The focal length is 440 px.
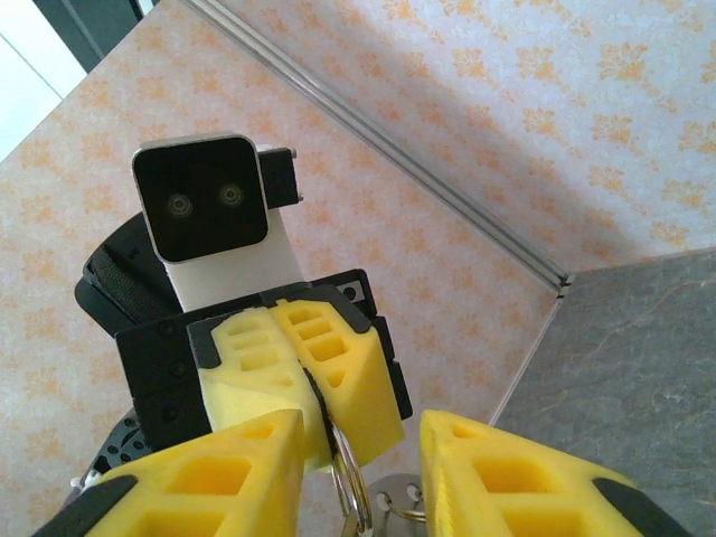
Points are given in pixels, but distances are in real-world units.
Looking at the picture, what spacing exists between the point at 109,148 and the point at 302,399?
815 mm

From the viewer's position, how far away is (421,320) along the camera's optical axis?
0.837m

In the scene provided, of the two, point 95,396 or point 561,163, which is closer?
point 561,163

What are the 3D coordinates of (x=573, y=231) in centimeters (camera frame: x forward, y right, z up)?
(75.1, 36.4, 5.8)

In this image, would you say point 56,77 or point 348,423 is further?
point 56,77

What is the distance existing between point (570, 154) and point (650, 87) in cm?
15.5

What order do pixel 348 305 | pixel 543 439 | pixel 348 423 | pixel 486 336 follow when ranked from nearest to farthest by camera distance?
1. pixel 348 423
2. pixel 348 305
3. pixel 543 439
4. pixel 486 336

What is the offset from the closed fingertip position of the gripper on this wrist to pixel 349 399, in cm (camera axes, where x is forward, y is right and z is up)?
(0.8, -0.3, 0.4)

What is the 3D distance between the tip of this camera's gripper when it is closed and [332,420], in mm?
8

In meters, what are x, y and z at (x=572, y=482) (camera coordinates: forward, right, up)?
(0.062, 0.030, -0.031)

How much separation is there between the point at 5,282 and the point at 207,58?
20.21 inches

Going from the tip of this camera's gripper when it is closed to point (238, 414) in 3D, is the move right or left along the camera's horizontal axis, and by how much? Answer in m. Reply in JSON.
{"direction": "left", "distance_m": 0.030}

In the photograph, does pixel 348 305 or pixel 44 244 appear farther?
pixel 44 244

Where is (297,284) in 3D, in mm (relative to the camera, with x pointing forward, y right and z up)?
(169, -25, -8)

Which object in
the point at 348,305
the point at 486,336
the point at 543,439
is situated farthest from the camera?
the point at 486,336

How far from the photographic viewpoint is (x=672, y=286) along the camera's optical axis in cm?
59.4

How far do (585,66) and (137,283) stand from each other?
499 mm

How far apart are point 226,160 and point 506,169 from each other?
2.104ft

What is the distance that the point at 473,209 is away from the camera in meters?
0.861

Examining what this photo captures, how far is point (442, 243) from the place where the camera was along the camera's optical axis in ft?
2.835

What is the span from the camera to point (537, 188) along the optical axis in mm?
712

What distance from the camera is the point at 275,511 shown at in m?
0.068

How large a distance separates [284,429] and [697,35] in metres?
0.501

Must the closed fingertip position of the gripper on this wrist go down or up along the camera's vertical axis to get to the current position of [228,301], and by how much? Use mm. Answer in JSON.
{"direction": "up", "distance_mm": 21}

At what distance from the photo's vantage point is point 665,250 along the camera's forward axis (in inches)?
25.56

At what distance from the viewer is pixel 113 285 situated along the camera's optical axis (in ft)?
0.736

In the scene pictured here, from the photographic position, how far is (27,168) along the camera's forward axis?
722 mm
